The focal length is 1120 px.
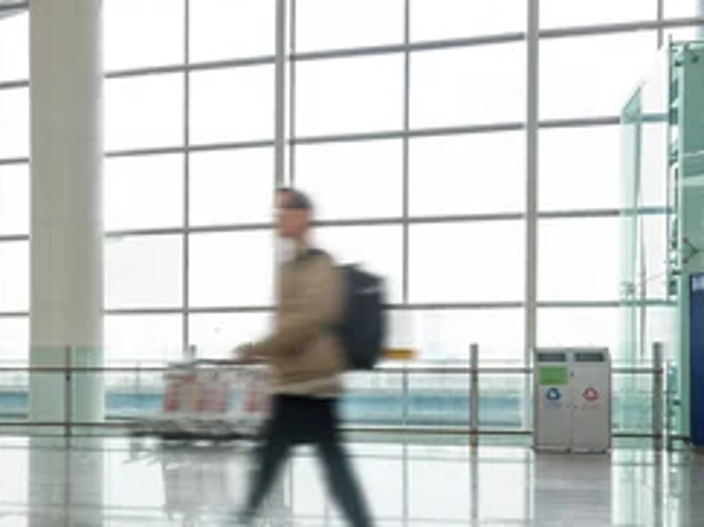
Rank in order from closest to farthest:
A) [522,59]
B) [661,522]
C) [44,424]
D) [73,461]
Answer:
[661,522]
[73,461]
[44,424]
[522,59]

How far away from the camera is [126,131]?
75.7ft

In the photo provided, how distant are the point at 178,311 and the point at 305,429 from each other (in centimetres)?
1752

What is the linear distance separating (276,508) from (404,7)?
1631 centimetres

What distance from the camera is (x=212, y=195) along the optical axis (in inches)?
890

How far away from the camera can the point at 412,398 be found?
17.9 metres

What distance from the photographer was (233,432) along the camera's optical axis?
1243 centimetres

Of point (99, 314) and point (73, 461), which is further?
point (99, 314)

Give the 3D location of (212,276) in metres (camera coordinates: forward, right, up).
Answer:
(22.56, -2.82, -0.26)

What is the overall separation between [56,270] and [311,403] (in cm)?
1281

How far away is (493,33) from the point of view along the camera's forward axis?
21.9 m

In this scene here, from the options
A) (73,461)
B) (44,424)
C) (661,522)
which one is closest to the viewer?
(661,522)

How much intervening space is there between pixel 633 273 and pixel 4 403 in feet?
30.3

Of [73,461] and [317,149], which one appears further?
[317,149]

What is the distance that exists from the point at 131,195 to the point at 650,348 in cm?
1164

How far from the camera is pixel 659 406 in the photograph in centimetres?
1388

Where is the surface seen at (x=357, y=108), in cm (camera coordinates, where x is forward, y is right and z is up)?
(2234, 6, 300)

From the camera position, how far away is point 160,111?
75.5ft

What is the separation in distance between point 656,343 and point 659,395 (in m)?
0.65

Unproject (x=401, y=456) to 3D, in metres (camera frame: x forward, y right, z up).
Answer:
(12.03, 0.50, -2.04)

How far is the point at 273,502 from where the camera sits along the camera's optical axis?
776 centimetres

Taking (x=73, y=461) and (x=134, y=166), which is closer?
(x=73, y=461)

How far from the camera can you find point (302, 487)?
344 inches
